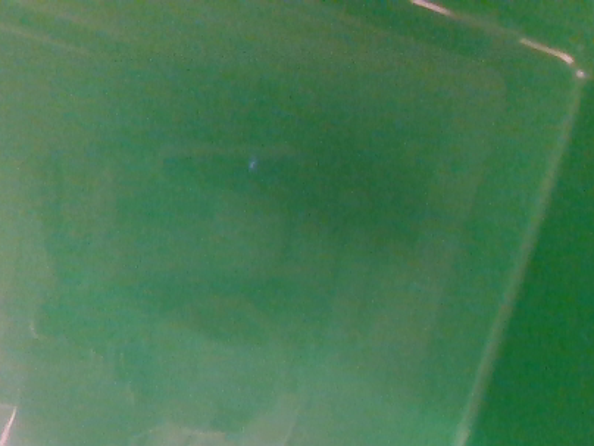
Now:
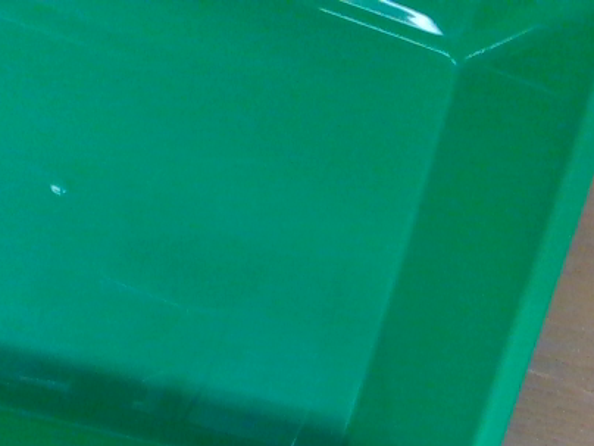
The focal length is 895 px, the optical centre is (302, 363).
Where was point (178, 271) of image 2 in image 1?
[102, 428]
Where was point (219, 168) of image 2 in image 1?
[172, 254]
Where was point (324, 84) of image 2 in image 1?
[354, 109]
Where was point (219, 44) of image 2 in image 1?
[170, 39]
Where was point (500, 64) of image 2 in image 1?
out of view
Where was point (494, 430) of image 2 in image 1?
out of view
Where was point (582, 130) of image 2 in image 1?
out of view
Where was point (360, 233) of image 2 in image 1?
[413, 357]
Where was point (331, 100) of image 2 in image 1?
[366, 137]
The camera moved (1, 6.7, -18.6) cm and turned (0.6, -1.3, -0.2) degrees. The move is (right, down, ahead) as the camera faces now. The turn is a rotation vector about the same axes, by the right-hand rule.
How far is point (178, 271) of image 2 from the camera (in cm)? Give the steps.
Same point in image 1: (102, 428)
Lens distortion: small
Without the rotation = (102, 428) rotated by (-0.6, 1.3, 0.2) degrees = (123, 436)
Parallax in y = 436 - 271 = 165 px
Pixels from centre = 436 - 363 = 73 px
Depth = (focal length × move down - pixels from centre × move ahead) / parallax = (895 × 6.7 - 73 × (-18.6)) / 165 = (5996.5 - (-1357.8)) / 165 = 7354.3 / 165 = 44.6 cm
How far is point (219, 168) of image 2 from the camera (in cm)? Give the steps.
Same point in image 1: (172, 254)
Lens distortion: small
Without the rotation = (172, 254) rotated by (-0.6, 1.3, 0.2) degrees = (193, 263)
Parallax in y = 263 - 168 = 95 px
Pixels from centre = 263 - 363 = -100 px
Depth = (focal length × move down - pixels from centre × move ahead) / parallax = (895 × 6.7 - (-100) × (-18.6)) / 95 = (5996.5 - 1860) / 95 = 4136.5 / 95 = 43.5 cm
